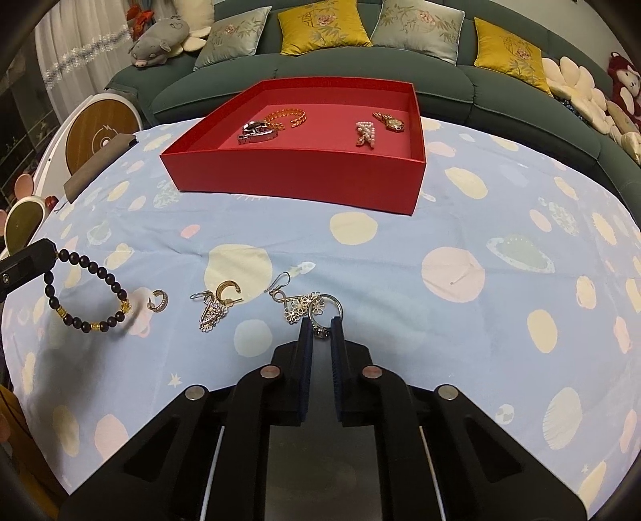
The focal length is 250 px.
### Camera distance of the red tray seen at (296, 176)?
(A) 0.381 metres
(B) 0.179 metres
B

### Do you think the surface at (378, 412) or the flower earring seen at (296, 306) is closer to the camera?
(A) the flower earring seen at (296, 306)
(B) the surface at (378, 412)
B

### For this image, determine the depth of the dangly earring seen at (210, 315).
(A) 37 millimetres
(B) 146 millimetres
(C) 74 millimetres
B

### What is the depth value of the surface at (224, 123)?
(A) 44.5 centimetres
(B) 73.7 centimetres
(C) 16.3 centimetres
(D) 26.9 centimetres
D

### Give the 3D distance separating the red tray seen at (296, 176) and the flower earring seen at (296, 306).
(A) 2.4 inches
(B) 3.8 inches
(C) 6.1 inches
B

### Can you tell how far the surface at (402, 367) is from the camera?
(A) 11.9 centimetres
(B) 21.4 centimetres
A

